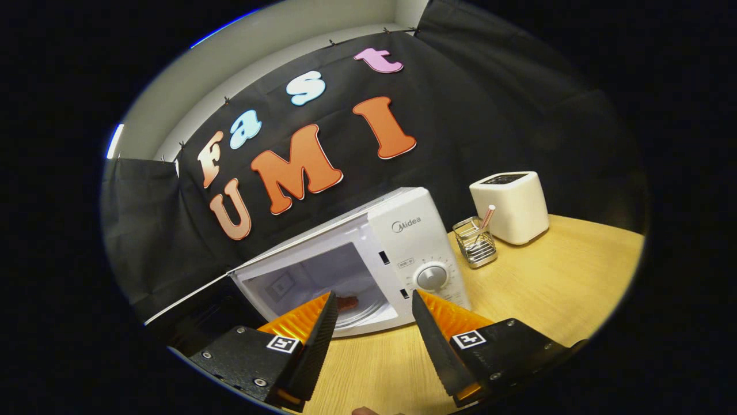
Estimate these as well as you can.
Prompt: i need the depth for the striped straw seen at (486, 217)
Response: About 33.1 centimeters.

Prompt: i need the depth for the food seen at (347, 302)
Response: About 38.4 centimeters.

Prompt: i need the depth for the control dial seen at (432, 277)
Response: About 20.2 centimeters.

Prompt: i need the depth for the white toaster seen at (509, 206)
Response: About 31.1 centimeters.

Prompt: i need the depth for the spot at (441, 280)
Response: About 20.0 centimeters.

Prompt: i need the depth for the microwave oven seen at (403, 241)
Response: About 20.5 centimeters.

